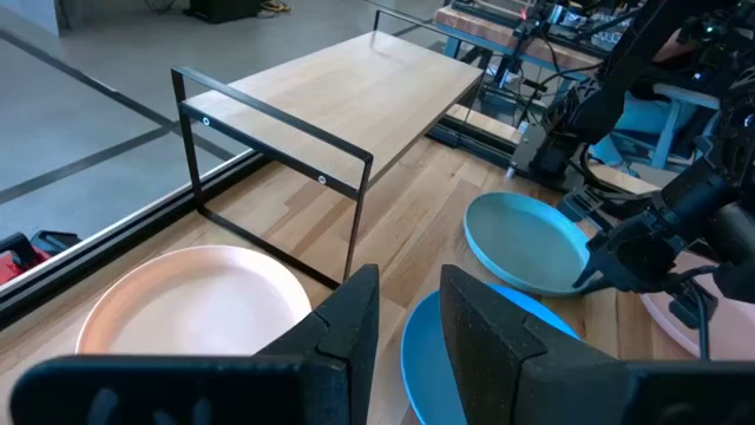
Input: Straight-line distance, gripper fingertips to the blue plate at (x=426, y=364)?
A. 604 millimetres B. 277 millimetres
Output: B.
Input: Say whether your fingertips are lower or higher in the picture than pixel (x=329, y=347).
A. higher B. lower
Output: A.
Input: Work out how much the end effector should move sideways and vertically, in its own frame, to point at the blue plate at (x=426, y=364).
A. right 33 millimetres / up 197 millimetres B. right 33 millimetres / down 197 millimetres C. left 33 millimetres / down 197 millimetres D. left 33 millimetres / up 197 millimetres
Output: B.
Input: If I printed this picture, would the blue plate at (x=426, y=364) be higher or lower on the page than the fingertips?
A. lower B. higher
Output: A.
